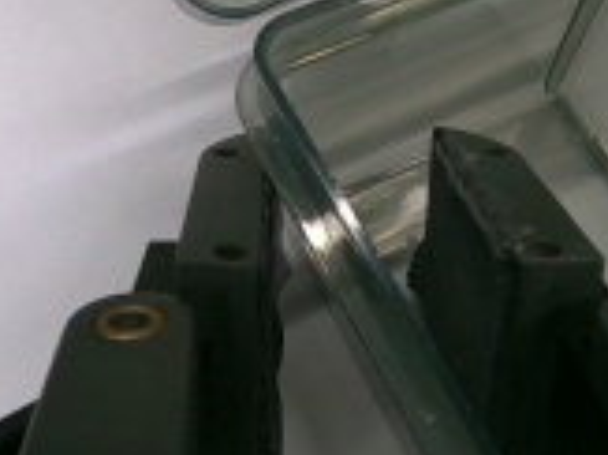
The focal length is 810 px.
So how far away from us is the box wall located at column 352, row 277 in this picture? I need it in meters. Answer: 0.074 meters
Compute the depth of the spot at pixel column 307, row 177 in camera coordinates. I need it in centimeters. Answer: 7.2 centimeters
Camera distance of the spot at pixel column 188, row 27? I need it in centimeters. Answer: 13.2 centimeters
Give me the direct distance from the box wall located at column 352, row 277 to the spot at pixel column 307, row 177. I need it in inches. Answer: 0.4 inches
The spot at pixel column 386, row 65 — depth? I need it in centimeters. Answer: 9.7 centimeters
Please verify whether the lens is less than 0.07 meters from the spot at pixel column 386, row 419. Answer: No
